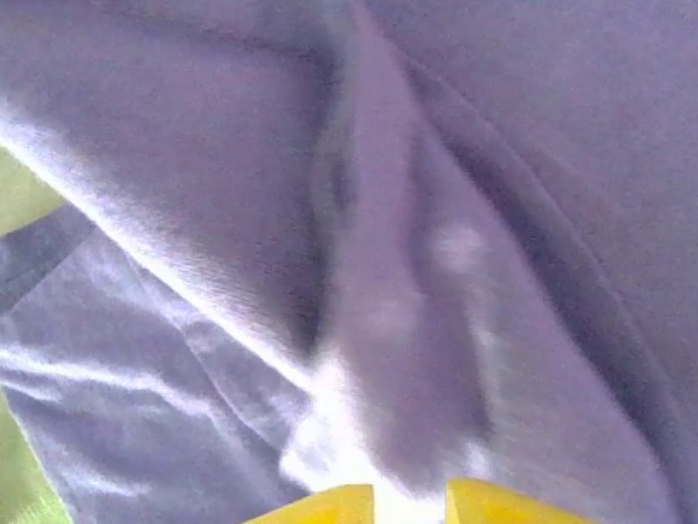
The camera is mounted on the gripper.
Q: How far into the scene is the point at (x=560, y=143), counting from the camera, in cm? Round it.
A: Roughly 15 centimeters.
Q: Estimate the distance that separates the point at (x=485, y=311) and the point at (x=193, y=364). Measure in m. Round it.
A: Estimated: 0.10 meters.
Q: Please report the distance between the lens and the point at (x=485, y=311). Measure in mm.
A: That's 137 millimeters.
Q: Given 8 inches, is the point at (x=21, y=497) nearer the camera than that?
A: Nope
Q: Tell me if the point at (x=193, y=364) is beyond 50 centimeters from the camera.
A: Nope
